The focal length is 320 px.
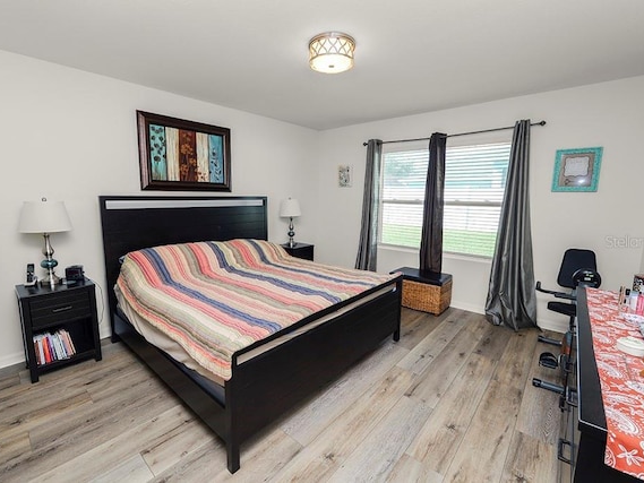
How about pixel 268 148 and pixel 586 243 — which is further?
pixel 268 148

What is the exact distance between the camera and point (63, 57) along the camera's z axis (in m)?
2.25

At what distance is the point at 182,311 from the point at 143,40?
1775mm

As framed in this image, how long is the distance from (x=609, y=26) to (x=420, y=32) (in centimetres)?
108

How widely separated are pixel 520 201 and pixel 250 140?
3065mm

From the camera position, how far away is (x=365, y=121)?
429 centimetres

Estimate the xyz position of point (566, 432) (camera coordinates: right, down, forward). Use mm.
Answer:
(1376, 1079, 1841)

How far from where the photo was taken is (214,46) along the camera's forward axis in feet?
6.94

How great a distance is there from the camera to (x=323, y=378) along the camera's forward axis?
2.09 metres

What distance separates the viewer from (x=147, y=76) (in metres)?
2.63

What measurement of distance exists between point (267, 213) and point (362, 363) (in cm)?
233

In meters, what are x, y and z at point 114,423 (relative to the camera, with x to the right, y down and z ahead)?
(-1.24, 1.09, 1.84)

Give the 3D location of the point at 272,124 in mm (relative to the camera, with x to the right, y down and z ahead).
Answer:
(-663, -1538, 4140)

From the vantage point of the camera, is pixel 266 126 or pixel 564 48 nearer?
pixel 564 48

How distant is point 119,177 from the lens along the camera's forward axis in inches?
110

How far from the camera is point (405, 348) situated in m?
2.86

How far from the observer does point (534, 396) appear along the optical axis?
2.21 metres

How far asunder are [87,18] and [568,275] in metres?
4.08

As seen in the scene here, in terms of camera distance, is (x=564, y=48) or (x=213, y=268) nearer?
(x=564, y=48)

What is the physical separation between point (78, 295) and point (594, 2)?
3.71m

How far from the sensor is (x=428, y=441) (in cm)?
180

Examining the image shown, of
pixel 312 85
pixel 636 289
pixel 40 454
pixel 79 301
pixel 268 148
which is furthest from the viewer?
pixel 268 148

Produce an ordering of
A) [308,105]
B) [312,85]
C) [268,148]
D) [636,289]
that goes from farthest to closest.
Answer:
[268,148] → [308,105] → [312,85] → [636,289]
